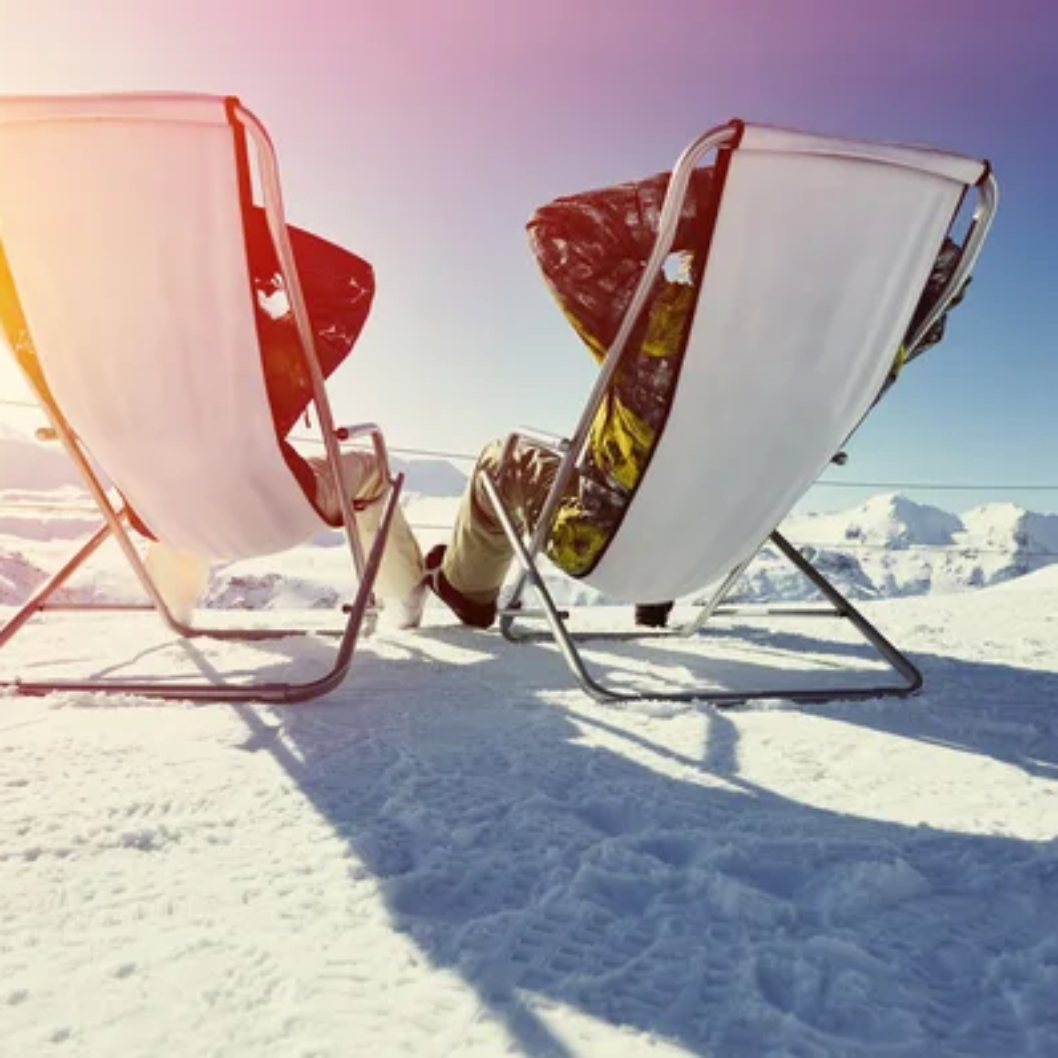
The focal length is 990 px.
> Range to the deck chair seen at column 152, row 338 in centimeters? A rough figure will do. Say it as you would aloud.
one hundred fifty-eight centimetres
